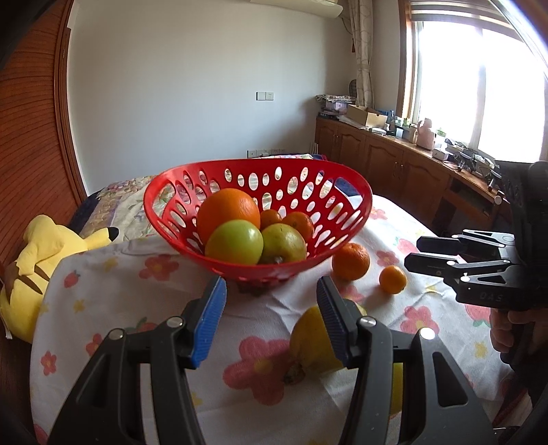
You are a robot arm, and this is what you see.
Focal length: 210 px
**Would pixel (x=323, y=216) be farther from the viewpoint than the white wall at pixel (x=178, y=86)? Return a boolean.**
False

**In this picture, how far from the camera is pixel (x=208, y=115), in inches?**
65.0

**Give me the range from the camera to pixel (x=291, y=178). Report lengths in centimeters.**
31.8

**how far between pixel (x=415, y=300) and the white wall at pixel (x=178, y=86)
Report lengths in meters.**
2.021

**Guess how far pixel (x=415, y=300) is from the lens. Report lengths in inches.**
8.1

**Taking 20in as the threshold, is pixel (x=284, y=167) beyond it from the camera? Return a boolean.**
False

